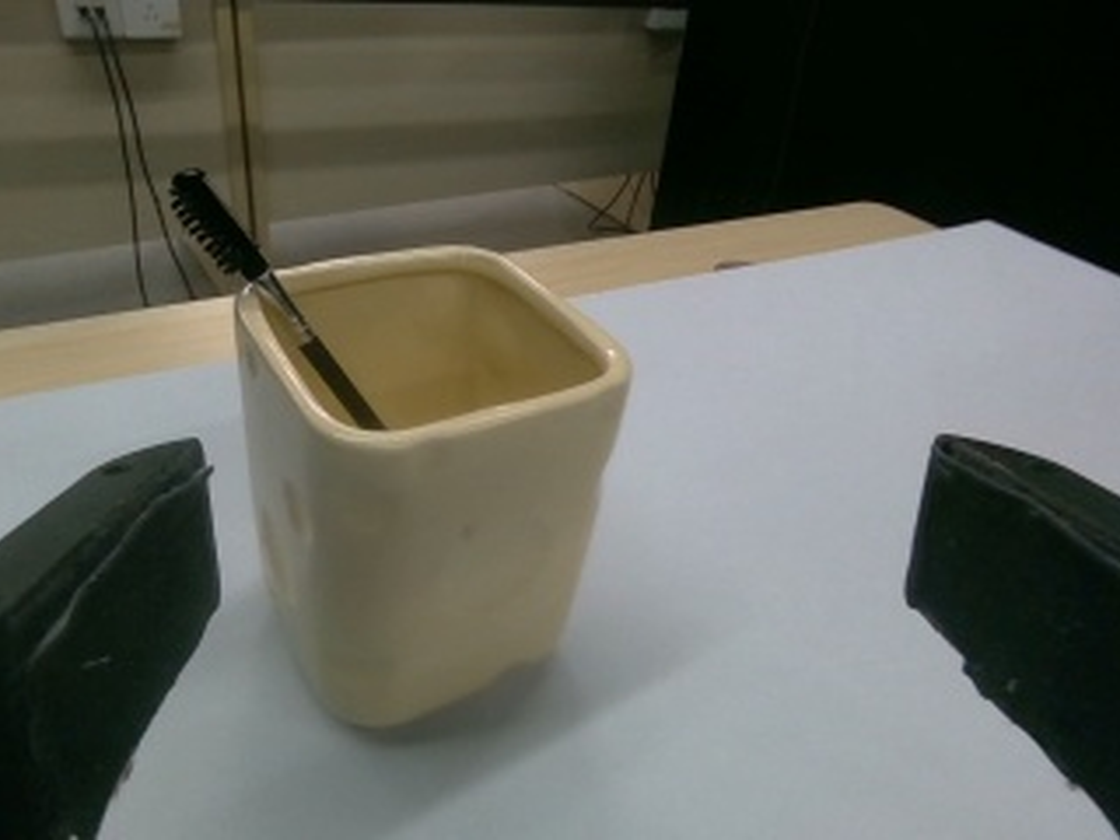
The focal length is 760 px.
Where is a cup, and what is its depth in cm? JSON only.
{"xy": [425, 516], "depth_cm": 16.4}
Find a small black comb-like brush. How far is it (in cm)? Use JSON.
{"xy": [201, 211], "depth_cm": 18.0}
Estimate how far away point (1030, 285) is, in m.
0.523
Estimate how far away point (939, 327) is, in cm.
45.9
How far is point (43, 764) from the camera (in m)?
0.060
